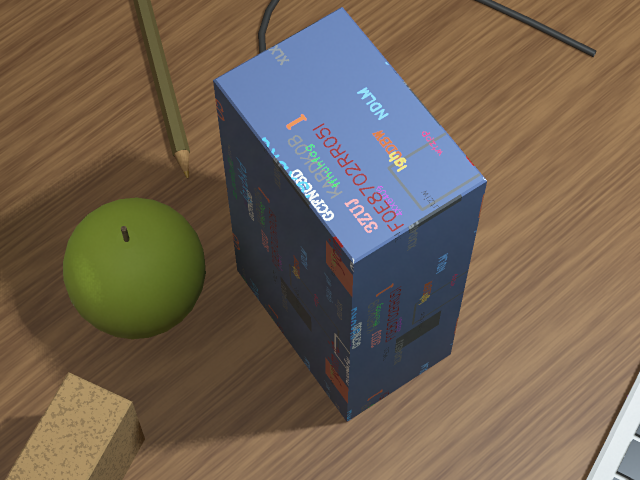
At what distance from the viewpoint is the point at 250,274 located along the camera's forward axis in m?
0.64

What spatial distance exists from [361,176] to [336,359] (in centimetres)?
11.0

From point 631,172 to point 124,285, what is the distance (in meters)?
0.25

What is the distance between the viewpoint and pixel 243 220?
0.60 meters

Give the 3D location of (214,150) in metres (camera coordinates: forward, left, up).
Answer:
(0.693, 0.050, 0.043)

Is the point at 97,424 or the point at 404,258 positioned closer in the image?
the point at 404,258

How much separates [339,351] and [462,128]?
170 mm

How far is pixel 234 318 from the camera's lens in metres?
0.65

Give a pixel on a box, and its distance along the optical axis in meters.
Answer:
(347,209), 0.495 meters

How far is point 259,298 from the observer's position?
2.145 feet

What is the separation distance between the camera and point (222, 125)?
54.3 cm

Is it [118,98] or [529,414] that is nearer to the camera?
[529,414]

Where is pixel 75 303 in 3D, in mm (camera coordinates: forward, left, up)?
(621, 105, -27)

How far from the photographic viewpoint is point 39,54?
0.72 m

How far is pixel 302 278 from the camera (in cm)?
56.1

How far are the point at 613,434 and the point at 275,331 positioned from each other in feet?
0.51

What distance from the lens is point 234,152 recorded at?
0.55 metres

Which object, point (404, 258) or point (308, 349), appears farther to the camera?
point (308, 349)
